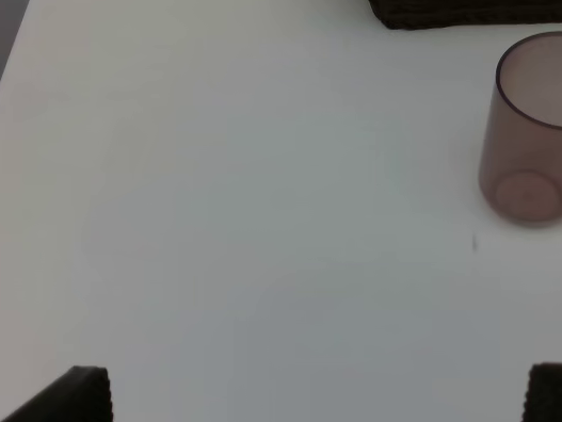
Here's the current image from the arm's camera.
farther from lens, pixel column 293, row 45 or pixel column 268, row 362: Pixel column 293, row 45
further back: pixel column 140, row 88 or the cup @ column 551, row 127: Pixel column 140, row 88
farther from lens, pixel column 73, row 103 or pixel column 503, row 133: Pixel column 73, row 103
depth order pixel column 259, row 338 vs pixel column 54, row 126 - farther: Pixel column 54, row 126
